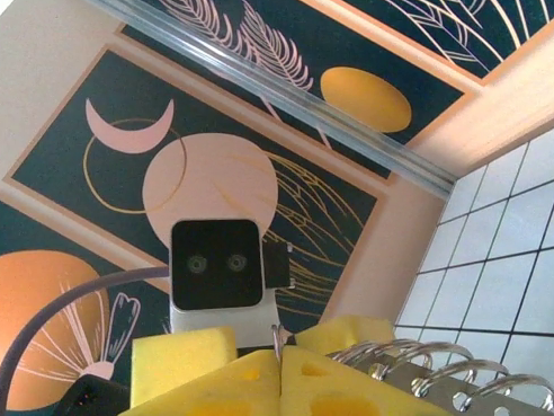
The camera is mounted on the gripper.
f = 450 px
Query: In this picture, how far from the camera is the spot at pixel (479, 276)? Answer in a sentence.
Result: The spot at pixel (479, 276) appears at a camera distance of 594mm.
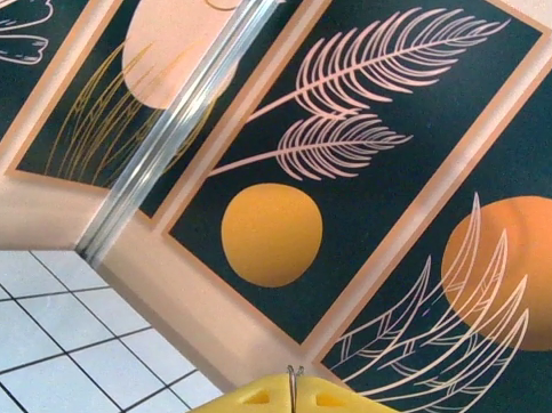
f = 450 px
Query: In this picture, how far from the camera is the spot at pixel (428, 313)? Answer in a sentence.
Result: The spot at pixel (428, 313) appears at a camera distance of 688mm.
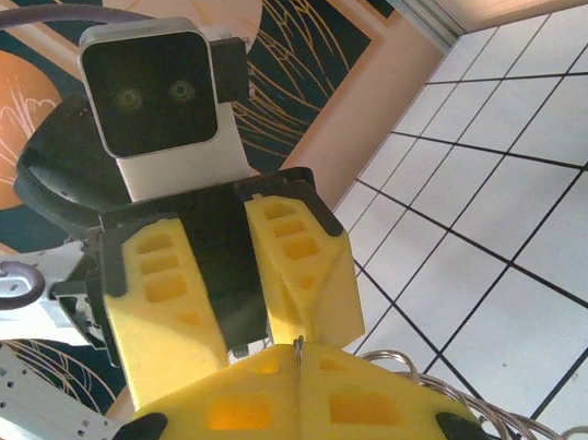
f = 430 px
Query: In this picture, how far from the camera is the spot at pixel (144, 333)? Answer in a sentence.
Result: The spot at pixel (144, 333) appears at a camera distance of 107mm.
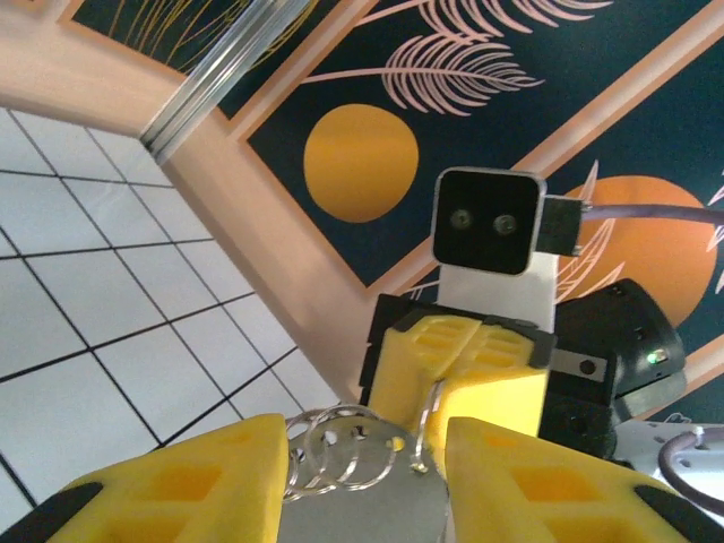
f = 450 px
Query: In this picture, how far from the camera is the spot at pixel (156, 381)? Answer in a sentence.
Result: The spot at pixel (156, 381) appears at a camera distance of 403mm.
